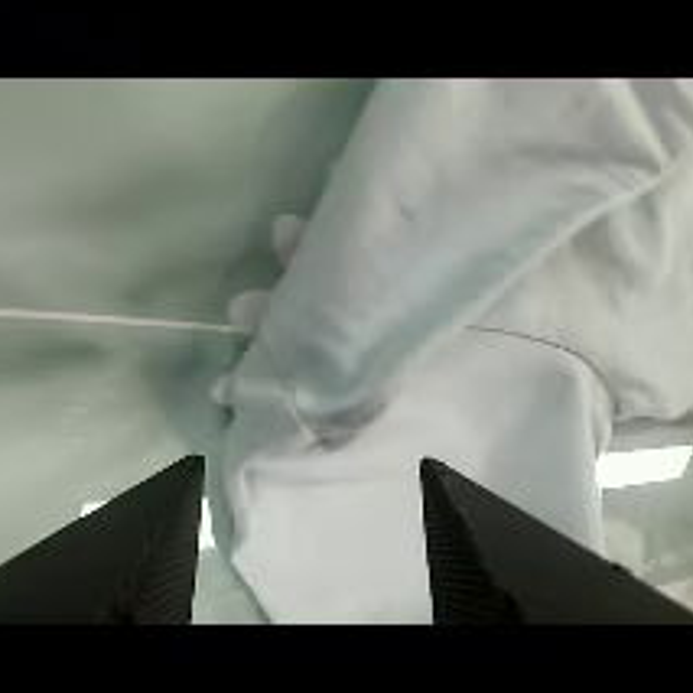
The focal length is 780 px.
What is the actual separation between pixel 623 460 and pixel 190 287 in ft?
0.817

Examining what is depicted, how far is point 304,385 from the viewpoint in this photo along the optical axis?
22.0 centimetres

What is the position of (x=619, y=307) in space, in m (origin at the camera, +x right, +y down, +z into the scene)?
(0.107, -0.015, 0.311)

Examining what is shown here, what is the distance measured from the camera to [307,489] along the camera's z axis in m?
0.236

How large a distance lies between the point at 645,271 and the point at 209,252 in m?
0.194

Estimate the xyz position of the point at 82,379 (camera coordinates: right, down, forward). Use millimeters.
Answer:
(-60, 7, 176)

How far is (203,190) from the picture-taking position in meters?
0.179

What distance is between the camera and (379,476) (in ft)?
0.838

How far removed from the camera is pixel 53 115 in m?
0.153

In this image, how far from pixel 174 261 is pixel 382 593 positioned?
155 mm

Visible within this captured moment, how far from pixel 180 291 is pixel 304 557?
0.104 metres

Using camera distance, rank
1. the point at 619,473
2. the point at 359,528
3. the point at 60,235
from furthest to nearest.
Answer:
1. the point at 619,473
2. the point at 359,528
3. the point at 60,235

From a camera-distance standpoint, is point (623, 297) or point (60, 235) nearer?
point (60, 235)

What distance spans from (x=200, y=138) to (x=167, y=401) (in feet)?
0.209

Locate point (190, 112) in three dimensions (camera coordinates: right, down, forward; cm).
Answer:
(-3.4, -5.1, 17.1)

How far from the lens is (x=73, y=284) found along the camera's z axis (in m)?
0.167

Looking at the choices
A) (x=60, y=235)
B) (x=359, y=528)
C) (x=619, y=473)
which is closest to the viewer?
(x=60, y=235)

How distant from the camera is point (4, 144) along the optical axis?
0.149 meters

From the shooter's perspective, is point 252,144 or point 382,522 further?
point 382,522

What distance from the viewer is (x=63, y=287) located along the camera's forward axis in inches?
6.52

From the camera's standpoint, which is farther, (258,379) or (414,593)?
(414,593)

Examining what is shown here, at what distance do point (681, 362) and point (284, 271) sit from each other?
231mm

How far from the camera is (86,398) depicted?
178 mm
